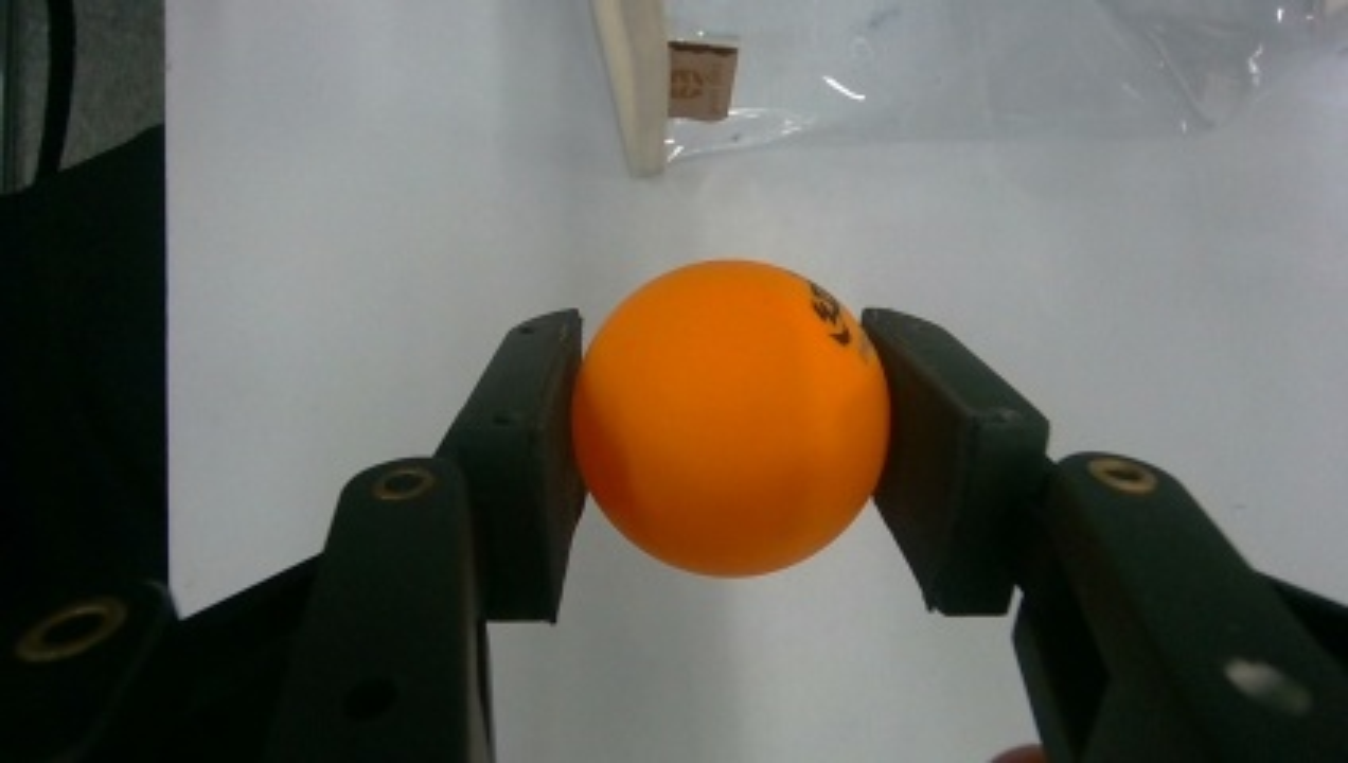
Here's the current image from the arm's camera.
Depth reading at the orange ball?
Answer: About 81 mm
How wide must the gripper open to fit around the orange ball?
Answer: About 40 mm
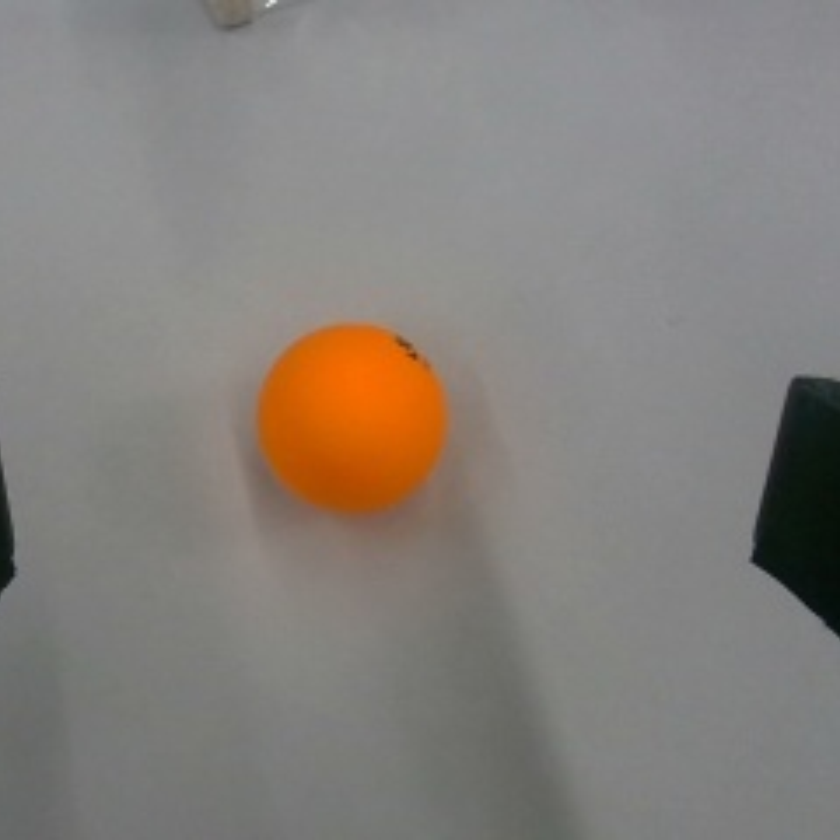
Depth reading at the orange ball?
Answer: About 146 mm
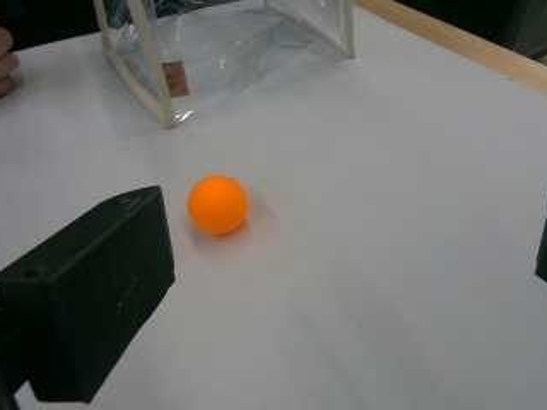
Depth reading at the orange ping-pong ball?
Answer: About 237 mm
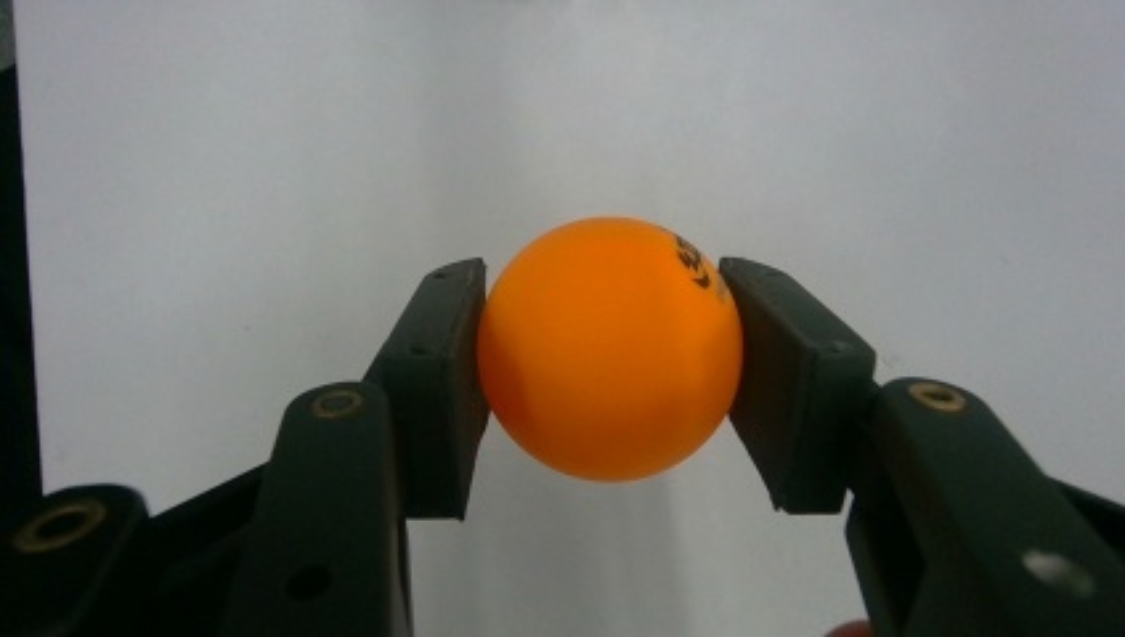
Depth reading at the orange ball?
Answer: About 81 mm
